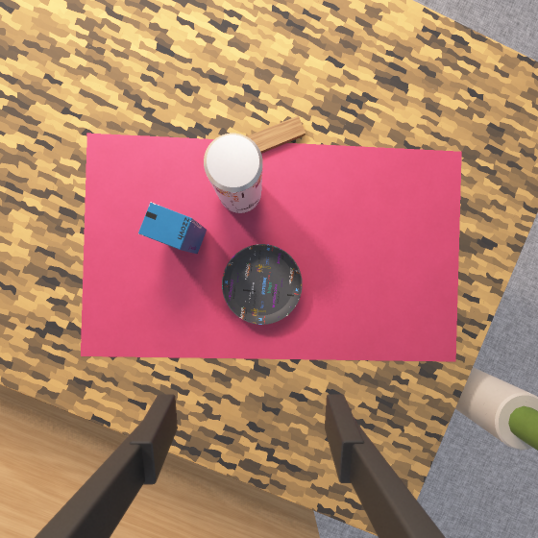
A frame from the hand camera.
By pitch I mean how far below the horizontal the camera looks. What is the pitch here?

roughly 88 deg

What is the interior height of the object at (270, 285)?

roughly 1.8 centimeters

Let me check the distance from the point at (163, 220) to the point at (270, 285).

roughly 18.1 centimeters

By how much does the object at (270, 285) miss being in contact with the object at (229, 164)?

roughly 5.3 centimeters

